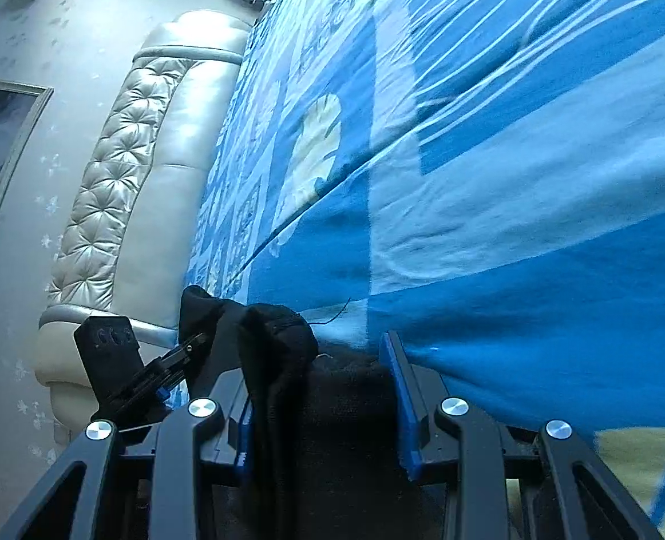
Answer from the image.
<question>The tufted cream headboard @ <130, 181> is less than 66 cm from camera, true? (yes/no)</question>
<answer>no</answer>
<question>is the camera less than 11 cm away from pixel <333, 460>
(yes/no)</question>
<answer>yes</answer>
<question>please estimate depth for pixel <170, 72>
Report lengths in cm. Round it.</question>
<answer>Pixel <170, 72> sits 134 cm from the camera.</answer>
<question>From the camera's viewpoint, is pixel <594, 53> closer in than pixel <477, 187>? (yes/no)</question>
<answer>yes</answer>
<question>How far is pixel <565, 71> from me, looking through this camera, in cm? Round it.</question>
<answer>In camera coordinates, pixel <565, 71> has a depth of 8 cm.</answer>
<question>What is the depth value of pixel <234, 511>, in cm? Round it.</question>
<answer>In camera coordinates, pixel <234, 511> has a depth of 9 cm.</answer>
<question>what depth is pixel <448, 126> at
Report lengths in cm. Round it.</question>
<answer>From the viewpoint of this photo, pixel <448, 126> is 13 cm away.</answer>
